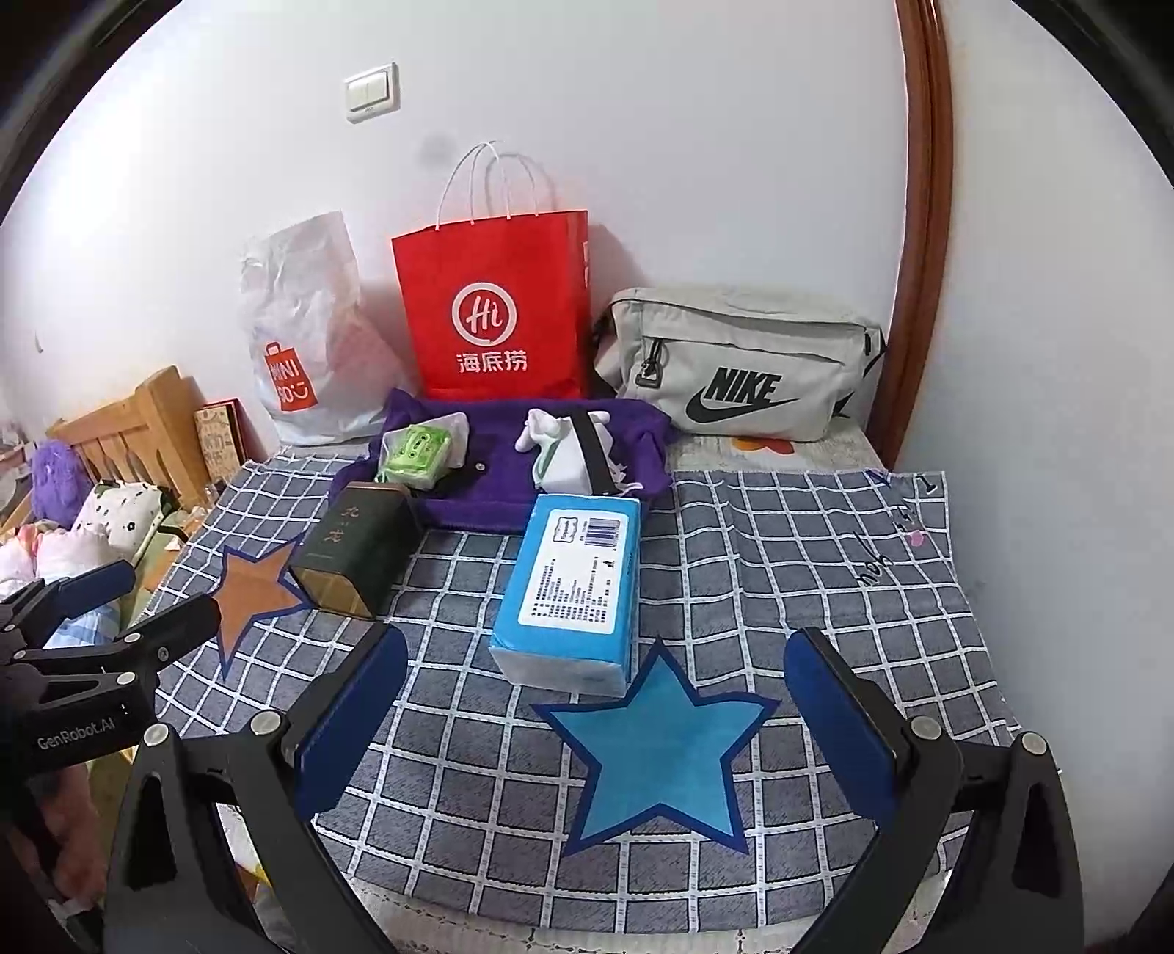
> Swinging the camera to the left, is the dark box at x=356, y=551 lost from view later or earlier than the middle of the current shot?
later
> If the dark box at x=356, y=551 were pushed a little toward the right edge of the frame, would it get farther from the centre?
no
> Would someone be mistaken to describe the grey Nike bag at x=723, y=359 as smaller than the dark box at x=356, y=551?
yes
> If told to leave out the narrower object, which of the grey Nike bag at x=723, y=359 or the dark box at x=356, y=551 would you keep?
the grey Nike bag
